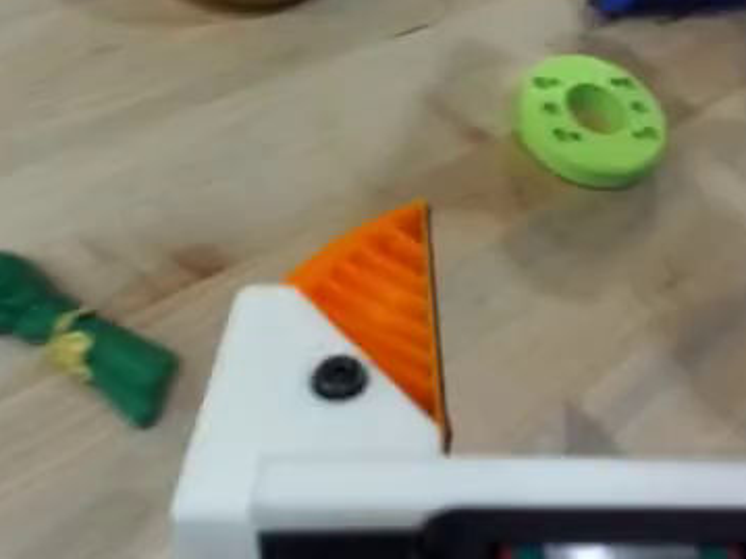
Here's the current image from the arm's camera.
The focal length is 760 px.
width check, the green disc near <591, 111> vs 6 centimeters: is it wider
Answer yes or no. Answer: Yes.
